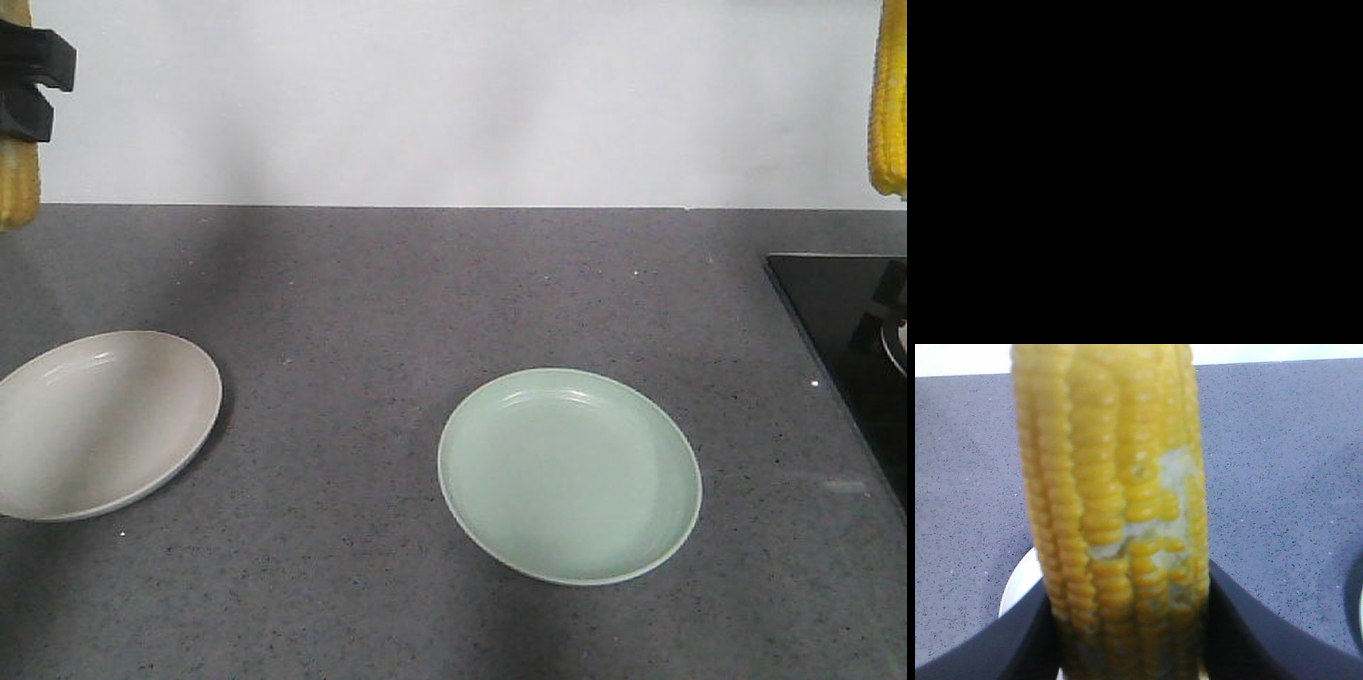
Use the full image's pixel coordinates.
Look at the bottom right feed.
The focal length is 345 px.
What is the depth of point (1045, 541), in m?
0.08
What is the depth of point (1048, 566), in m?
0.09
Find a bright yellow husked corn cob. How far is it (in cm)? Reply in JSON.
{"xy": [1118, 519], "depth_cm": 7.8}
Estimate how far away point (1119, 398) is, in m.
0.07
